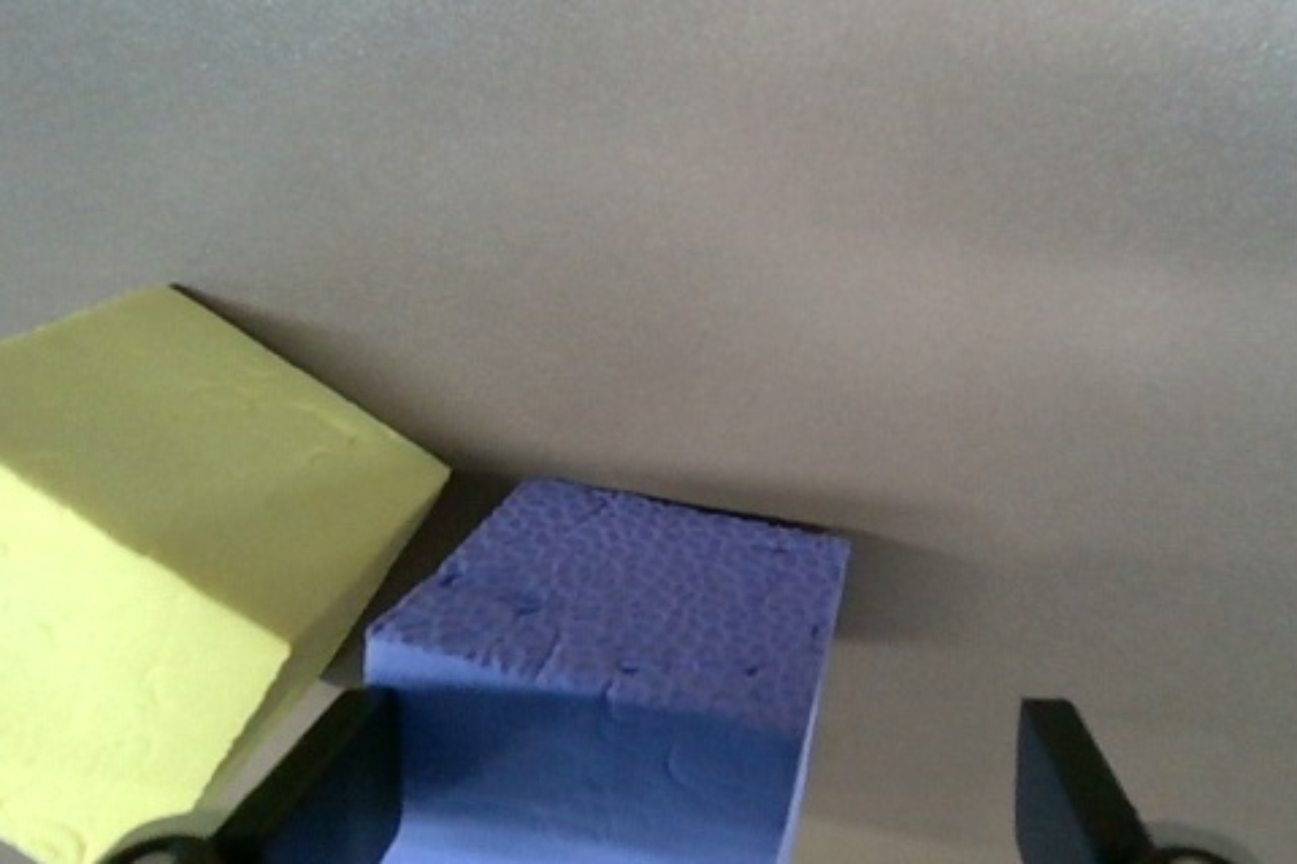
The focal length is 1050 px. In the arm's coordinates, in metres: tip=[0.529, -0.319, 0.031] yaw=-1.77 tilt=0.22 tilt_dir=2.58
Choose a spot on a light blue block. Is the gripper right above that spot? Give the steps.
Light blue block: pixel (613, 735)
Going straight down, the gripper lands at: (711, 752)
Offset right in the image ≈ -0.010 m
Offset up in the image ≈ 0.018 m
Image right, in the arm's axes = (cos(yaw), sin(yaw)) = (cos(-1.77), sin(-1.77)) = (-0.198, -0.980)
Image up, in the arm's axes = (-sin(yaw), cos(yaw)) = (0.980, -0.198)
Move = offset right * image right + offset up * image up = -0.010 * (-0.198, -0.980) + 0.018 * (0.980, -0.198) = (0.020, 0.006) m
Goal = tip + move = (0.529, -0.319) + (0.020, 0.006) = (0.549, -0.313) m
Length of the move = sqrt(0.020^2 + 0.006^2) = 0.021 m
Lined up (within 0.02 m)? 0.021 >= 0.02, so no
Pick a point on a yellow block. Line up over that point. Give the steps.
Yellow block: pixel (134, 562)
Going straight down, the gripper lands at: (711, 752)
Offset right in the image ≈ -0.075 m
Offset up in the image ≈ 0.041 m
Image right, in the arm's axes = (cos(yaw), sin(yaw)) = (cos(-1.77), sin(-1.77)) = (-0.198, -0.980)
Image up, in the arm's axes = (-sin(yaw), cos(yaw)) = (0.980, -0.198)
Move = offset right * image right + offset up * image up = -0.075 * (-0.198, -0.980) + 0.041 * (0.980, -0.198) = (0.055, 0.065) m
Goal = tip + move = (0.529, -0.319) + (0.055, 0.065) = (0.584, -0.254) m
Length of the move = sqrt(0.055^2 + 0.065^2) = 0.085 m
Lined up before the move (within 0.02 m)? 0.085 >= 0.02, so no
